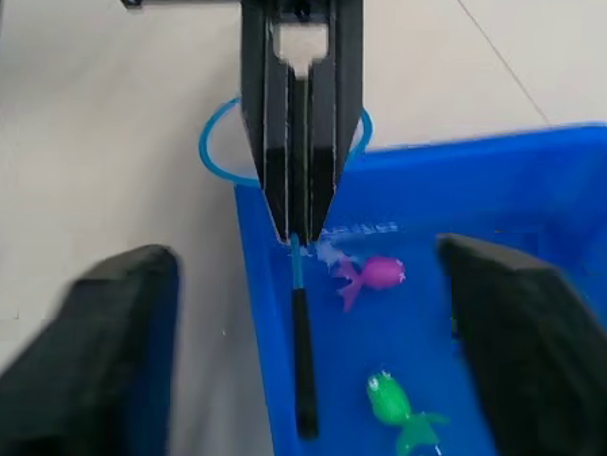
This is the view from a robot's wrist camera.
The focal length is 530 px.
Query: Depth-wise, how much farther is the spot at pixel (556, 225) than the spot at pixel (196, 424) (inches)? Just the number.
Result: 2.3
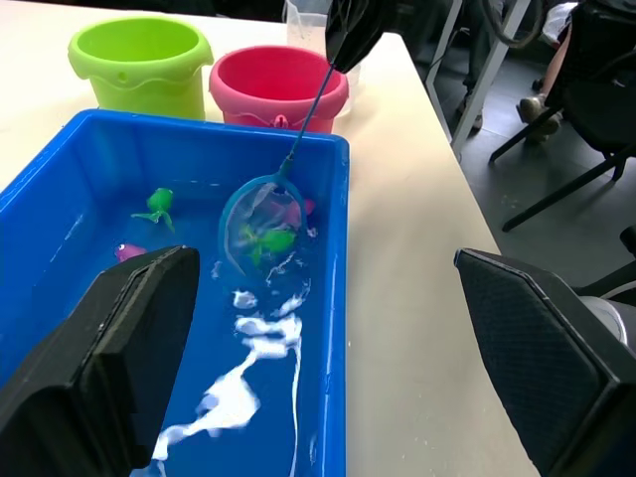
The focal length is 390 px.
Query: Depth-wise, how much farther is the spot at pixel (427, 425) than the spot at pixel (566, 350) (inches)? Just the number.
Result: 5.6
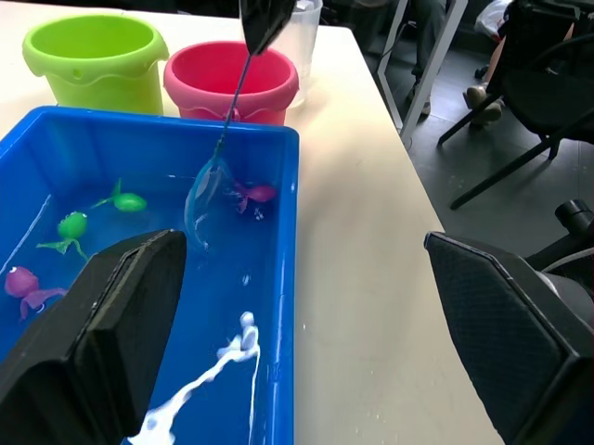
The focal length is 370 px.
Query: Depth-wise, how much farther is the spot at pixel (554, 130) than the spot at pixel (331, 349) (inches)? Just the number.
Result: 31.4
